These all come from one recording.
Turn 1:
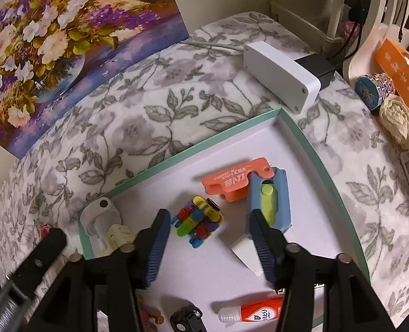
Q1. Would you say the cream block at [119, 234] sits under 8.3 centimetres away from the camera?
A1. no

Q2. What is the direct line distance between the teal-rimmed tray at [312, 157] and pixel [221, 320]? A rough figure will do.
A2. about 20 centimetres

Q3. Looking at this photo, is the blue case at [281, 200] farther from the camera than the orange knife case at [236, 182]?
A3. no

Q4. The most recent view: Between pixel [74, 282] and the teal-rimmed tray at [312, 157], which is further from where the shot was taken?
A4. the teal-rimmed tray at [312, 157]

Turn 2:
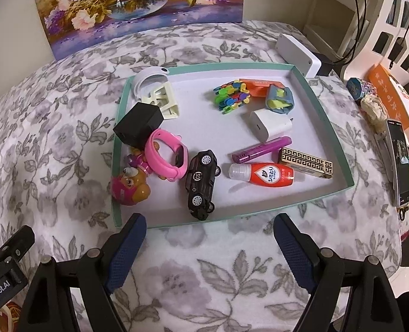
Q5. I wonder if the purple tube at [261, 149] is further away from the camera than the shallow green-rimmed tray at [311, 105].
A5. no

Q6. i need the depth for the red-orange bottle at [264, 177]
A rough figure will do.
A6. about 20 centimetres

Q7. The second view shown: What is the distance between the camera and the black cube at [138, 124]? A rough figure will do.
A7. about 20 centimetres

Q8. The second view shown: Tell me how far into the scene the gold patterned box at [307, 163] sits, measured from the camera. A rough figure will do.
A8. about 21 centimetres

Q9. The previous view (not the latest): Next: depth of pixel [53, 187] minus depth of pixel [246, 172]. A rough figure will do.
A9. about 9 centimetres

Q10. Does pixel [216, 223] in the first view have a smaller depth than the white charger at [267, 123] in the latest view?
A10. yes

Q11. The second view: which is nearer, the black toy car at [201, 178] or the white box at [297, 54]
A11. the black toy car

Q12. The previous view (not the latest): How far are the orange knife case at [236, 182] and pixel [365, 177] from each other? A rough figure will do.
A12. about 17 centimetres

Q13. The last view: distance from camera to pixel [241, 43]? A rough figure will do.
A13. about 32 centimetres

